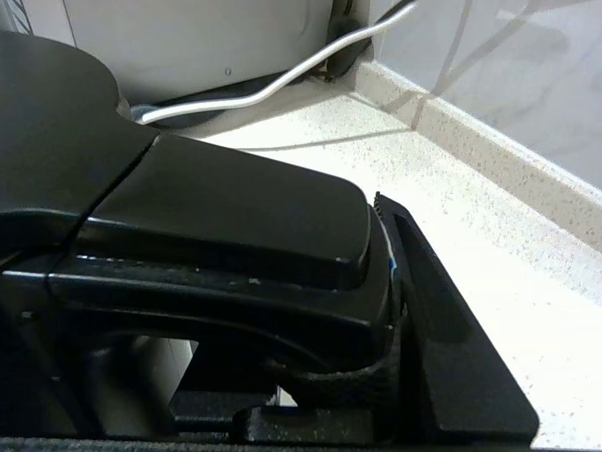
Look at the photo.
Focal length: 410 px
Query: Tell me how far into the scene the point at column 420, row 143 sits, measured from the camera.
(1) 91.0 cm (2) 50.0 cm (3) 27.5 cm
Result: 2
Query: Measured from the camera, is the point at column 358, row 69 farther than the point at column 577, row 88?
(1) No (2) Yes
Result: 2
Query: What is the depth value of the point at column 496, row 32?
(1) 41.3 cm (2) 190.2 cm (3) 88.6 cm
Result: 1
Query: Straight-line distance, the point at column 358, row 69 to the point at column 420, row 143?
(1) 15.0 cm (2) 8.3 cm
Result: 1
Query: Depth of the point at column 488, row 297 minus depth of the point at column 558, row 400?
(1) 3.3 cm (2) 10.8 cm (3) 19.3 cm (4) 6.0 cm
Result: 4
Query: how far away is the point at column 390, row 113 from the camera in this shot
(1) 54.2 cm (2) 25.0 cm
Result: 1
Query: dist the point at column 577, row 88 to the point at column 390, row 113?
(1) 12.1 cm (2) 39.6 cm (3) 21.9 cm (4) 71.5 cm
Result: 3
